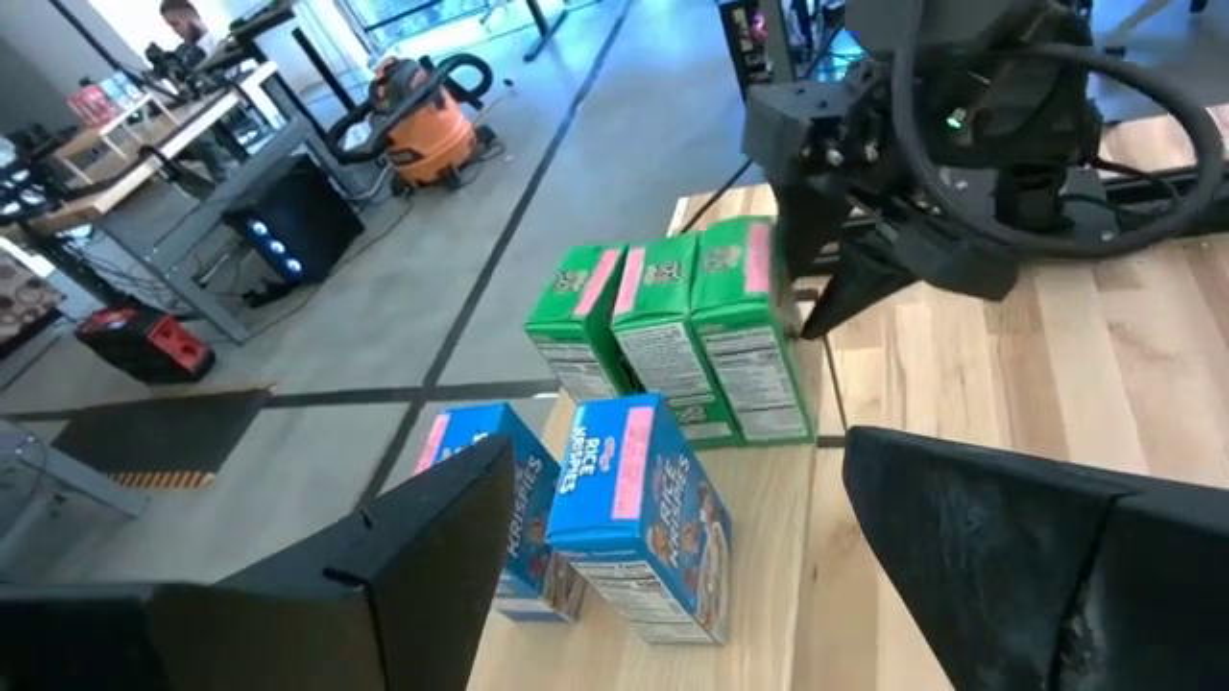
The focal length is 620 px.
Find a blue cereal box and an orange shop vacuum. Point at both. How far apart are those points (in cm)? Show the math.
Blue cereal box: at (638, 528), depth ≈ 24.5 cm
Orange shop vacuum: at (429, 141), depth ≈ 312.9 cm
Gap in the image plane ≈ 149.6 cm
Depth gap = 312.9 - 24.5 = 288.4 cm
Distance = √(gap in the image plane² + depth gap²) = √(149.6² + 288.4²) = 324.9 cm
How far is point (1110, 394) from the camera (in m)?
0.47
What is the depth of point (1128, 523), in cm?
5.7
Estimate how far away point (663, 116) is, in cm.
293.7
